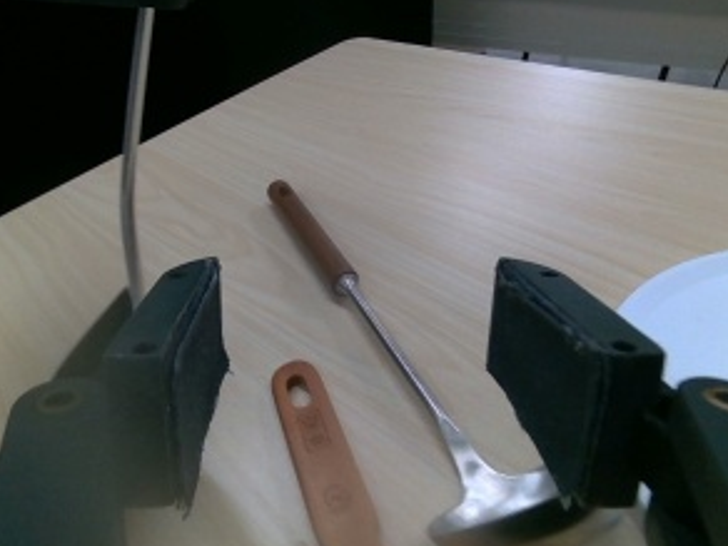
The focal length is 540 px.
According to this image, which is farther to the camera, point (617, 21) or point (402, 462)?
point (617, 21)

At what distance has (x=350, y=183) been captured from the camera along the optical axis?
0.404m

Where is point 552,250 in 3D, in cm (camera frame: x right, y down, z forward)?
(10.6, -1.3, 32.2)

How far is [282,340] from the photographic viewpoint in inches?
11.54

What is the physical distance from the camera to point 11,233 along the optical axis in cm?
41.6

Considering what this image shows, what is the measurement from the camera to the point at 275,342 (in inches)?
11.48

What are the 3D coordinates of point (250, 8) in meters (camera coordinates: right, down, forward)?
(-0.305, -0.708, 1.409)

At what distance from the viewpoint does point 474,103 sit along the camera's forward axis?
473 mm

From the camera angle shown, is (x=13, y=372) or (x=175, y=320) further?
(x=13, y=372)

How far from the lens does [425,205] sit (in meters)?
0.370

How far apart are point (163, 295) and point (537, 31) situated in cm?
162.2

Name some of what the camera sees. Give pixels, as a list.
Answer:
- small ladle [494, 494]

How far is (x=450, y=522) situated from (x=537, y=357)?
11.3 centimetres

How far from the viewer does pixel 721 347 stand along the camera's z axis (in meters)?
0.246

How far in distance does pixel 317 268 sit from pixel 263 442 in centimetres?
12.2

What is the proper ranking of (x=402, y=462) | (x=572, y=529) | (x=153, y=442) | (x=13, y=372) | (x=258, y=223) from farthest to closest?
(x=258, y=223) → (x=13, y=372) → (x=402, y=462) → (x=572, y=529) → (x=153, y=442)

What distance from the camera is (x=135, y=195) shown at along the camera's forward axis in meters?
0.435

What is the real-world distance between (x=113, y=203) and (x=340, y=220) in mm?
202
